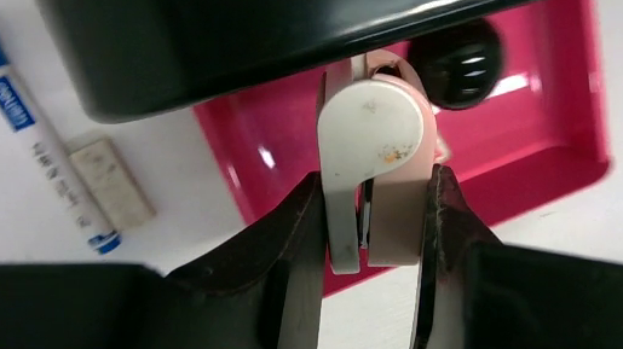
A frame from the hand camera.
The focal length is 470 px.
(1) is the white eraser at pixel column 109, row 179 over 6 cm wide
True or false?
Solution: false
(2) What distance is the white eraser at pixel column 109, row 179 from the camera at, in cm? A rough figure will do.
Solution: 26
(3) The length of the white eraser at pixel column 109, row 179 is what, in cm? A rough figure will do.
Solution: 5
